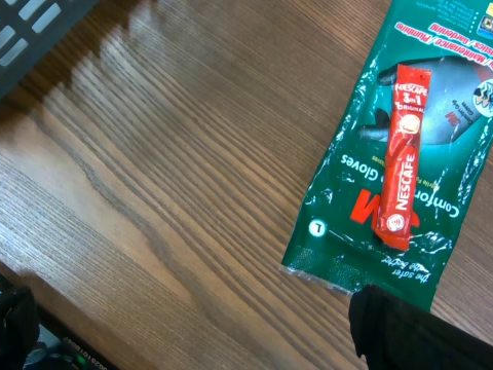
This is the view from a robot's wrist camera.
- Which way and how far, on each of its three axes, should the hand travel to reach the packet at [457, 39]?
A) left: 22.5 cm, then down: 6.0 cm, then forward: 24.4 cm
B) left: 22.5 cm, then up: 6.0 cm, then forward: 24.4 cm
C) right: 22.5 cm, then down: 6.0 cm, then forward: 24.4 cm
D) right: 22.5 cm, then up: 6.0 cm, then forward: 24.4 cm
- D) right: 22.5 cm, then up: 6.0 cm, then forward: 24.4 cm
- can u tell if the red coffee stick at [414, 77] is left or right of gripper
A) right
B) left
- A) right
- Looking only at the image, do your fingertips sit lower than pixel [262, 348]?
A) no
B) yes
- A) no
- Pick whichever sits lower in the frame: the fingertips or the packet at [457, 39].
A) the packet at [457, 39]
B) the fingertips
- B) the fingertips
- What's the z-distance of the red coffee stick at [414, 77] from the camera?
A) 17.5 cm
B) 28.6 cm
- B) 28.6 cm
